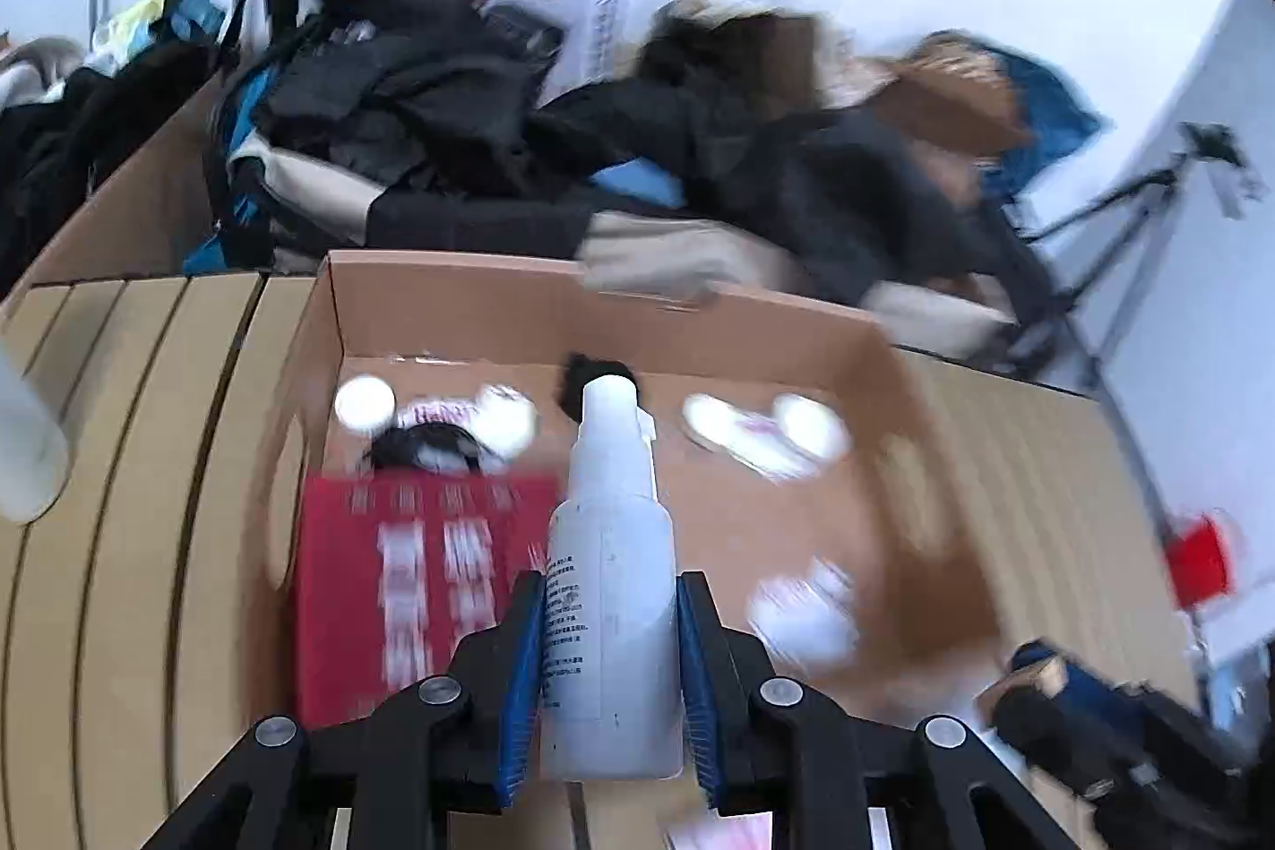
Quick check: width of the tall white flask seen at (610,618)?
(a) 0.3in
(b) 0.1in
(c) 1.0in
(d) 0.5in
(c) 1.0in
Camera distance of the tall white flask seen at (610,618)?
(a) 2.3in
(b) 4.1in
(b) 4.1in
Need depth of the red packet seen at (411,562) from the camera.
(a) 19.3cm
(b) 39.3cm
(a) 19.3cm
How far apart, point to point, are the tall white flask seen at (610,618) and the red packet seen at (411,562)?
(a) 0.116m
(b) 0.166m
(a) 0.116m
